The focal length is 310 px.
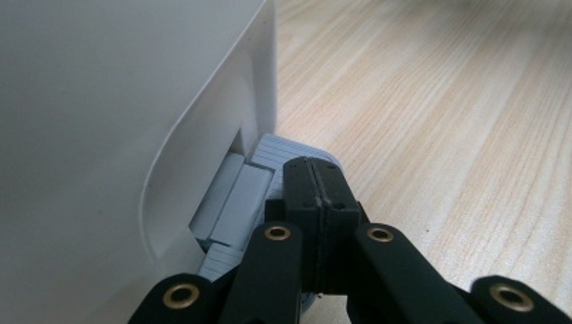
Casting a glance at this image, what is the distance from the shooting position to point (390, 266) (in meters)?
0.058

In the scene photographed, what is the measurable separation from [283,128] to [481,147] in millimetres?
94

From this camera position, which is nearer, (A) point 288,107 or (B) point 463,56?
(A) point 288,107

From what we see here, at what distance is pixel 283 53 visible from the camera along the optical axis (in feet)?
0.650

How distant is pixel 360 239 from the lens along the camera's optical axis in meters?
0.067

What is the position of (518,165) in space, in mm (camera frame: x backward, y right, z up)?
(-138, 104, -2)

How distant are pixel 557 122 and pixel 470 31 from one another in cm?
8.5

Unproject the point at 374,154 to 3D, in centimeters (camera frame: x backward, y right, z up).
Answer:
(-14.5, 4.1, 0.4)

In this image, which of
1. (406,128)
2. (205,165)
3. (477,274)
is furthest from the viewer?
(406,128)

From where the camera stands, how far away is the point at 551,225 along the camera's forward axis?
0.120 m

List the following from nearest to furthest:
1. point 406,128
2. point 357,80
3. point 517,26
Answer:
point 406,128, point 357,80, point 517,26

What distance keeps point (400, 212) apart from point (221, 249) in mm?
74

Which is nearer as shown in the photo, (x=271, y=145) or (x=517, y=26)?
(x=271, y=145)

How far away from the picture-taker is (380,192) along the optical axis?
132 millimetres

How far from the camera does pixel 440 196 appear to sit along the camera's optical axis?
5.10 inches

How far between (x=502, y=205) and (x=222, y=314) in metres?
0.126

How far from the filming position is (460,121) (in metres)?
0.156

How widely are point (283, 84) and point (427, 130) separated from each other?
81mm

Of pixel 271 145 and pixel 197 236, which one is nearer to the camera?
pixel 197 236

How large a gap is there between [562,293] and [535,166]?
0.182 feet

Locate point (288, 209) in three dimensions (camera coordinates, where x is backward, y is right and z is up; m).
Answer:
(-0.076, 0.000, -0.012)

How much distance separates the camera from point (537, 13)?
8.41 inches

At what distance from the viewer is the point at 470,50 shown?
0.192 meters
